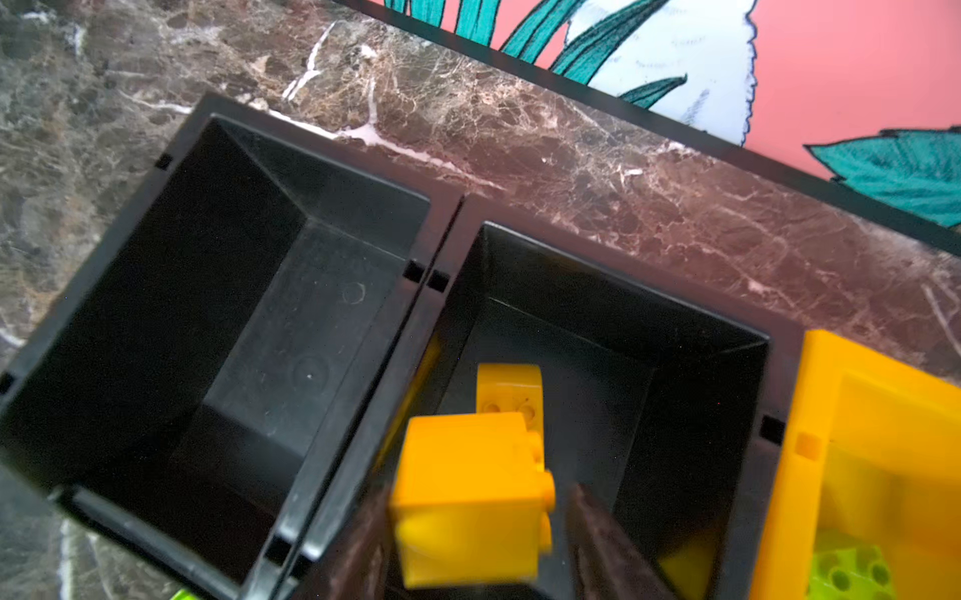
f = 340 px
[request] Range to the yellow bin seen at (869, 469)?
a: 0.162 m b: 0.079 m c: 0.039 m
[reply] a
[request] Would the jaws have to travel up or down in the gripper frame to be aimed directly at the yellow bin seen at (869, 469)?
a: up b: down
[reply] b
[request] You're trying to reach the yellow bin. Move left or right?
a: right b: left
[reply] a
